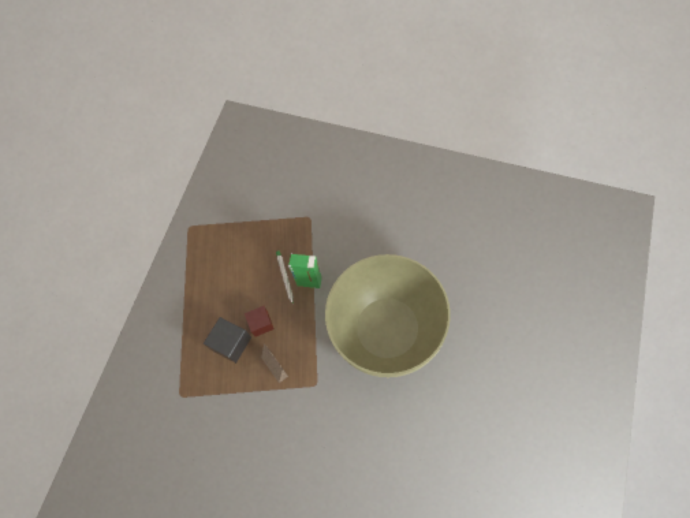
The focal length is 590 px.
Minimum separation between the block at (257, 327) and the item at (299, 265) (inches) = 2.4
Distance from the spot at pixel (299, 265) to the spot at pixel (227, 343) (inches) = 6.0
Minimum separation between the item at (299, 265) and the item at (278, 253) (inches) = 0.4
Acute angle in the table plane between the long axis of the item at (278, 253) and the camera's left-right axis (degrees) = 73
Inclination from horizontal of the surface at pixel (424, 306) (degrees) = 49
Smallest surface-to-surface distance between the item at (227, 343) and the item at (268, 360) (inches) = 1.1
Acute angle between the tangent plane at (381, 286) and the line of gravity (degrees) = 42
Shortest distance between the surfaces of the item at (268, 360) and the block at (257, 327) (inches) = 1.2
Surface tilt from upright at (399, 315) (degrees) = 90
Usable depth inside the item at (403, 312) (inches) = 3.2
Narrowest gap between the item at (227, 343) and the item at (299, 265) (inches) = 4.1
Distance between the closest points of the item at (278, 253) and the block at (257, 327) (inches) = 1.5
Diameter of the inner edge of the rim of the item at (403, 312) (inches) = 6.6
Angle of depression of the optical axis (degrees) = 68
